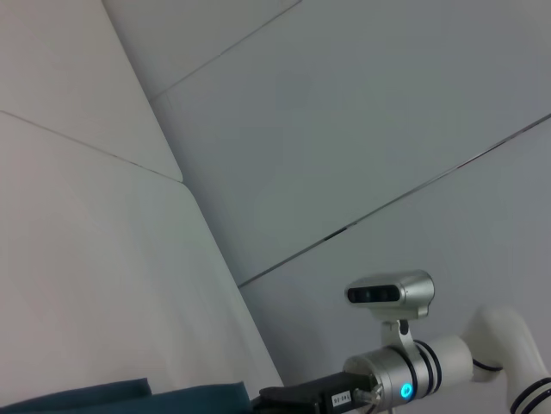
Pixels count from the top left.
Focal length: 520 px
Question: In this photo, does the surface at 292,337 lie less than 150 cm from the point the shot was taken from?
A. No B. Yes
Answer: B

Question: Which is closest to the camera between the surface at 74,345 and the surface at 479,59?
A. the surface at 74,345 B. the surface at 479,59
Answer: A

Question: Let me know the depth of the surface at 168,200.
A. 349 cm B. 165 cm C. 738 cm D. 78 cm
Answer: D

